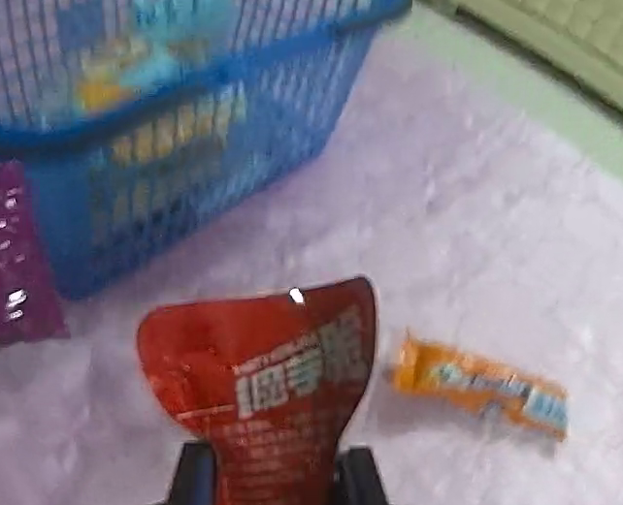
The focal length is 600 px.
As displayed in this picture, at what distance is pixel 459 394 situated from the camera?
0.308 metres

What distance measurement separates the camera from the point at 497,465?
30.2 centimetres

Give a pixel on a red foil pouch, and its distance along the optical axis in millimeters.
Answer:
[274,476], 114 millimeters

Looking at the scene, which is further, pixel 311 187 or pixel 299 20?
pixel 311 187

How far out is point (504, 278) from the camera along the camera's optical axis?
15.37 inches

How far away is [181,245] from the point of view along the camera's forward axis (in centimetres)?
35.0

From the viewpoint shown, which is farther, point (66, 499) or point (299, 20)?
point (299, 20)

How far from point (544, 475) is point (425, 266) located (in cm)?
15.2

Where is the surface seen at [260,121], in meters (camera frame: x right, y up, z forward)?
(-0.025, 0.065, 0.290)

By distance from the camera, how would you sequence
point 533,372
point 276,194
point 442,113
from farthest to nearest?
point 442,113 → point 276,194 → point 533,372

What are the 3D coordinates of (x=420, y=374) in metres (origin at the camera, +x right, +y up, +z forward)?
(0.058, -0.064, 0.307)

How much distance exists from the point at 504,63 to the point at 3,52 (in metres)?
1.375

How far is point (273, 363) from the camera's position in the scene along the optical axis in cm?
12.0

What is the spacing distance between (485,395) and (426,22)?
138.3 centimetres

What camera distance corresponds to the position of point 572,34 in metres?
1.376

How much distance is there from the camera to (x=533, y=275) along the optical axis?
0.397 meters

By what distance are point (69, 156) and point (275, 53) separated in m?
0.102

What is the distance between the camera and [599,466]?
0.313 m
